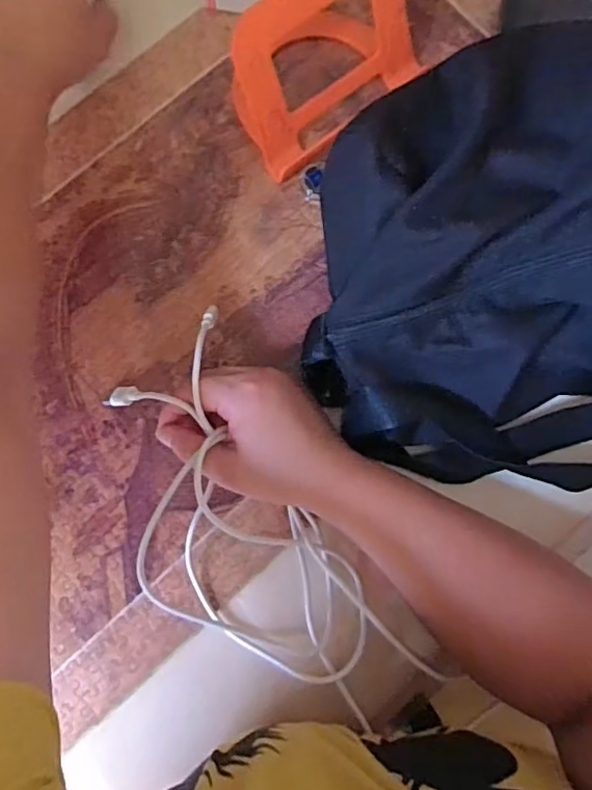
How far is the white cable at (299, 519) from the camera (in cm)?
37.4
